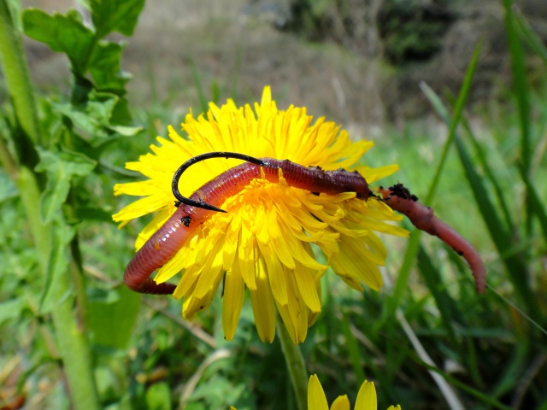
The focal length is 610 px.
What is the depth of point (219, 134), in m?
0.094
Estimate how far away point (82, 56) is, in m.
0.104
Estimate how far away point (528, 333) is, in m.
0.120
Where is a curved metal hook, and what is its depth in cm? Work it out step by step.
Position in the image: (198, 160)
Opposite edges: (173, 194), (244, 154)
Size in pixels = sqrt((244 - 173)^2 + (194 - 154)^2) = 81 px
Real size: about 1.1 cm
Depth = focal length * real size / size in pixels = 610 * 1.1 / 81 = 8.3 cm
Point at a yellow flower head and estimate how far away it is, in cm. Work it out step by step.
Position in the image: (264, 215)
Opposite edges: (128, 164), (377, 266)
Size in pixels = sqrt((377 - 128)^2 + (266 - 164)^2) = 269 px
Real size: about 3.9 cm
Depth = focal length * real size / size in pixels = 610 * 3.9 / 269 = 8.8 cm
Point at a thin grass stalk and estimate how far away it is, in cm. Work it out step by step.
Position in the image: (430, 196)
Opposite edges: (379, 326), (479, 44)
Size in pixels = sqrt((479 - 379)^2 + (326 - 44)^2) = 299 px
Real size: about 5.4 cm
Depth = focal length * real size / size in pixels = 610 * 5.4 / 299 = 11.0 cm
